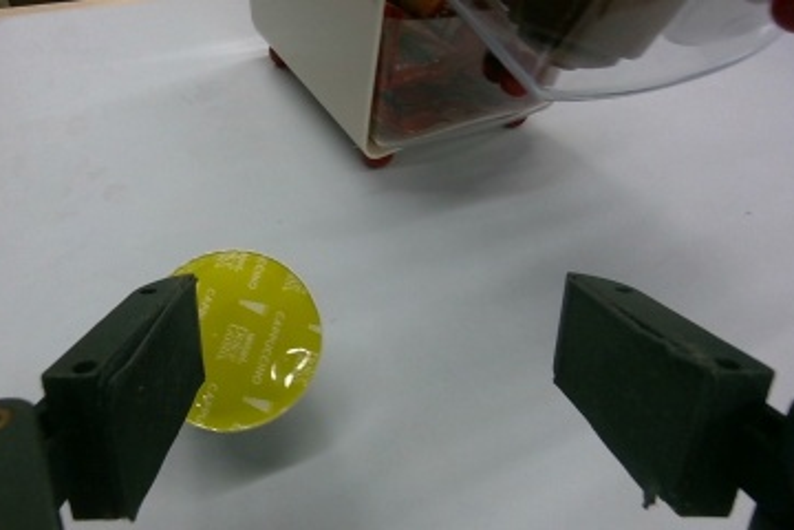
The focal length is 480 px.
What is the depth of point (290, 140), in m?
0.265
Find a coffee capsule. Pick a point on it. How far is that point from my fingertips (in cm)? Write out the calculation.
Where the fingertips would meet: pixel (382, 297), depth ≈ 11.4 cm
Coffee capsule: pixel (252, 336), depth ≈ 14.0 cm
Ahead = object depth - fingertip depth = 14.0 - 11.4 = 2.6 cm
Right of the fingertips ≈ -3.6 cm
Down from the fingertips ≈ 1.3 cm
Distance = sqrt(ahead^2 + right^2 + down^2) = sqrt(2.6^2 + (-3.6)^2 + 1.3^2) = 4.6 cm
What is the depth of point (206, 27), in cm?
35.7
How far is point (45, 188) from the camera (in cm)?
23.0
